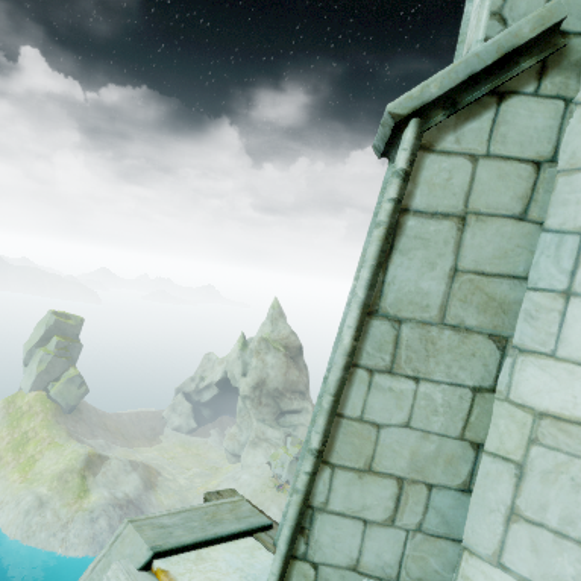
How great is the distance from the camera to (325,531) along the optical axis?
11.0 ft

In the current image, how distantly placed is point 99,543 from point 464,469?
219ft

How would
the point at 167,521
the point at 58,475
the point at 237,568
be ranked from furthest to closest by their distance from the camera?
the point at 58,475
the point at 167,521
the point at 237,568

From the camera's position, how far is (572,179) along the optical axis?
10.5 ft

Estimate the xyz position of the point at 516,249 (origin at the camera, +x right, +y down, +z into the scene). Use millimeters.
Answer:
(1373, -214, 3297)

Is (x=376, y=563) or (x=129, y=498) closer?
(x=376, y=563)

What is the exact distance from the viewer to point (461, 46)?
152 inches

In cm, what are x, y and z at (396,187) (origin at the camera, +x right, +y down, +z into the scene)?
(63, -61, 328)

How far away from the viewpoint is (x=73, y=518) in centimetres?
5723

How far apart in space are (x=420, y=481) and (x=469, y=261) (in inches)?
59.1

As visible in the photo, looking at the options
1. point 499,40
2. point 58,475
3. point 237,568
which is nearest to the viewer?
point 499,40

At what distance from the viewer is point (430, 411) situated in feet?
10.9

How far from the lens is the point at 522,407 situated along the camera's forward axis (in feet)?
10.5

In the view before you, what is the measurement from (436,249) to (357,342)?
2.50 ft

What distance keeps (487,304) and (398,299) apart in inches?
21.5

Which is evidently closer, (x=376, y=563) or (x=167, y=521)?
(x=376, y=563)

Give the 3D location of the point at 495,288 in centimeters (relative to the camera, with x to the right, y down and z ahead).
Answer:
(127, 3, 330)

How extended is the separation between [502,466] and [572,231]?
4.89 feet

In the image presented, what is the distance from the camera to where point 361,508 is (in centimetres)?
337

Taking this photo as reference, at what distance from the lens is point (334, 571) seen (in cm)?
337

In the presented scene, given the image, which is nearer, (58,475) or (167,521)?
(167,521)

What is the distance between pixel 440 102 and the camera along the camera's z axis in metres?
3.27

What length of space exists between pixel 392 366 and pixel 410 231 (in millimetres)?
884
